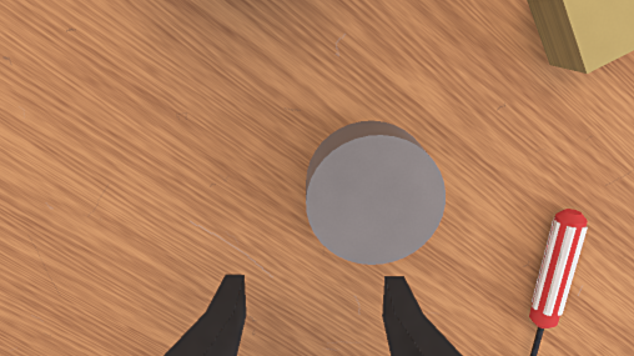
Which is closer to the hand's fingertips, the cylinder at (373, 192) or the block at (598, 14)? The cylinder is nearest.
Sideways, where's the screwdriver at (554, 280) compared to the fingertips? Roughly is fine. Roughly 4 inches to the right.
